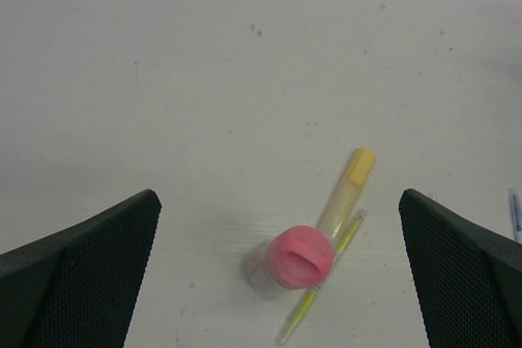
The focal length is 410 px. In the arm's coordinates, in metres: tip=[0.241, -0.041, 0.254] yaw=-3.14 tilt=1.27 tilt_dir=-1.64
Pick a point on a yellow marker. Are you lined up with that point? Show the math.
Yellow marker: pixel (350, 230)
Where the gripper would land, going straight down: (222, 284)
Gap right in the picture ≈ 0.124 m
Gap up in the picture ≈ 0.055 m
Picture right, in the arm's axes = (cos(yaw), sin(yaw)) = (cos(-3.14), sin(-3.14)) = (-1.000, -0.002)
Picture up, in the arm's axes = (-sin(yaw), cos(yaw)) = (0.002, -1.000)
Move = gap right × picture right + gap up × picture up = 0.124 × (-1.000, -0.002) + 0.055 × (0.002, -1.000) = (-0.124, -0.055) m
Goal = tip + move = (0.241, -0.041) + (-0.124, -0.055) = (0.117, -0.096) m
Distance to move = √((-0.124)² + (-0.055)²) = 0.136 m
Lined up (within 0.02 m)? 0.136 ≥ 0.02, so no
